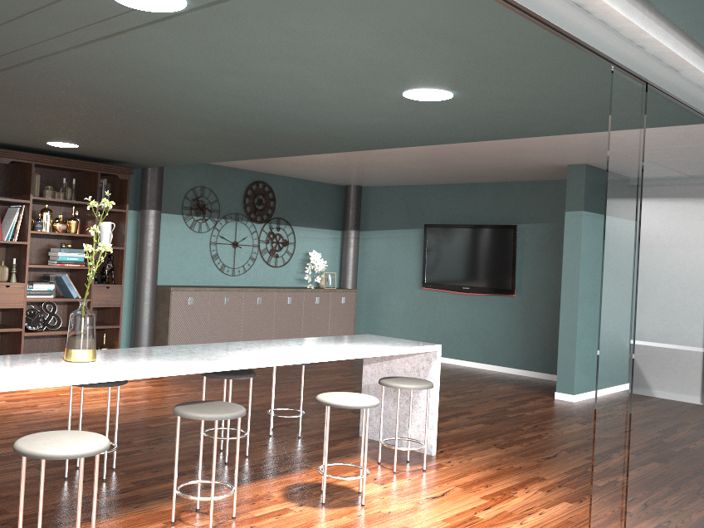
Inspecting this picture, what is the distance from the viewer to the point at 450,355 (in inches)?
359

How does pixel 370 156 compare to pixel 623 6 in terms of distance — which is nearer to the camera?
pixel 623 6

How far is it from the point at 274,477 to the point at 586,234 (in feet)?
13.9

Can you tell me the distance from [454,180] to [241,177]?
2552 mm

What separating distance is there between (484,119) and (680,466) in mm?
2053

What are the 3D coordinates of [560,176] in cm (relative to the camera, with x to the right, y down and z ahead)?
(223, -94, 794)

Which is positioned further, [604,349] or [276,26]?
[276,26]

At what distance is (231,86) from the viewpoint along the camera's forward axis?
3631mm

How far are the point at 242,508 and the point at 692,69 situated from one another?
269cm

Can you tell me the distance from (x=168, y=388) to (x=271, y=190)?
340cm

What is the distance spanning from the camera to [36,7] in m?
2.55

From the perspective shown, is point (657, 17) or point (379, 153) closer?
point (657, 17)

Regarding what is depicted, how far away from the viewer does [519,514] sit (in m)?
3.67

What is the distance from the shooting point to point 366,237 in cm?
1007

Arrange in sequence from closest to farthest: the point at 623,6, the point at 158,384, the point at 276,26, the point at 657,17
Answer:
the point at 623,6, the point at 657,17, the point at 276,26, the point at 158,384

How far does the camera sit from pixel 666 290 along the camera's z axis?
2.82 meters

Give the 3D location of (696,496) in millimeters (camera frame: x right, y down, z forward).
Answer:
(1458, 987, 3189)

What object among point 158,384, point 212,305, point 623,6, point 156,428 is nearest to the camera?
point 623,6

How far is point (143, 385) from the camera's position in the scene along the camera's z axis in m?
6.45

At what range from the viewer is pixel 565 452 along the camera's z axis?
5.00 metres

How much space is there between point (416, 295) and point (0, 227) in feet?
16.7

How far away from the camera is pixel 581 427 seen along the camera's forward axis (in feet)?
19.0

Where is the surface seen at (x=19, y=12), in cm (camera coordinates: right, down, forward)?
(-121, -91, 262)
